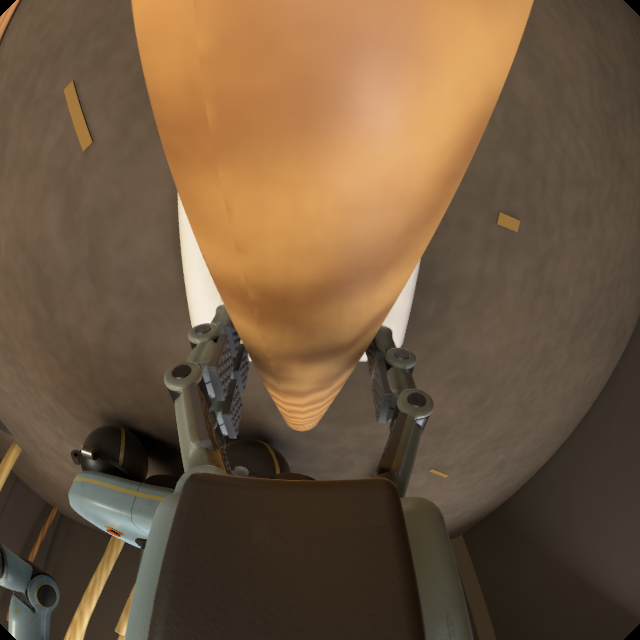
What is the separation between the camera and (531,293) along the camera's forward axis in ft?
1.372

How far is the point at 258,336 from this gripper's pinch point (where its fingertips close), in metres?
0.067

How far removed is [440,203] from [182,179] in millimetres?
44

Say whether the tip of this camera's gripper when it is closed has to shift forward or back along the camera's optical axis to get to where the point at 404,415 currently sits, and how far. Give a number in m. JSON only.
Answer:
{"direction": "back", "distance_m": 0.056}

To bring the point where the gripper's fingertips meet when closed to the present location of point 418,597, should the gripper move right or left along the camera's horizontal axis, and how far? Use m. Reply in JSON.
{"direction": "right", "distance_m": 0.019}

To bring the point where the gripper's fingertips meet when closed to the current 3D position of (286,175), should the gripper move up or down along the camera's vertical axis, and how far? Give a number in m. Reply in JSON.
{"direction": "up", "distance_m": 0.031}

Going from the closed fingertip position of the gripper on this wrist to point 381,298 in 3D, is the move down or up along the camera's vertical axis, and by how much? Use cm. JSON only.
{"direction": "up", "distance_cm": 1.9}

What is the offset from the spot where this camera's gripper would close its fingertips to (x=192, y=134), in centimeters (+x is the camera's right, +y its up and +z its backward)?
(-0.9, 3.8, 11.9)

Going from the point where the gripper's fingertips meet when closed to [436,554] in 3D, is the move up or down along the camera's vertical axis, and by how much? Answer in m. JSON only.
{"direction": "down", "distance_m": 0.032}

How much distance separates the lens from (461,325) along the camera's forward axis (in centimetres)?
43.7

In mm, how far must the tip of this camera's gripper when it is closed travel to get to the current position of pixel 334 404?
388

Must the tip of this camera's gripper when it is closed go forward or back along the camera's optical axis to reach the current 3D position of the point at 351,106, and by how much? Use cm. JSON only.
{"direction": "back", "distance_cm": 12.4}

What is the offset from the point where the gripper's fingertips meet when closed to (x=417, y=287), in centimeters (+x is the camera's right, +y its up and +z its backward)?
(15.9, 6.4, -24.8)

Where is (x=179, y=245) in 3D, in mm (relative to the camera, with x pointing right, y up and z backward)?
(-197, 105, -328)

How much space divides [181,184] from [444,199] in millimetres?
46

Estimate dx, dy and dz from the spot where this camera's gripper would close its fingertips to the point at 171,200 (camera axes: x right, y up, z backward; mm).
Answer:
(-193, 175, -151)

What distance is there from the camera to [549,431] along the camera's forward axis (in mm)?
772

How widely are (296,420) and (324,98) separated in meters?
0.295

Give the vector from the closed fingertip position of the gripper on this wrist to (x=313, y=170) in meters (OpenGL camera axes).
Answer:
(0.007, 0.031, 0.117)

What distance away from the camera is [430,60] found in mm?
16
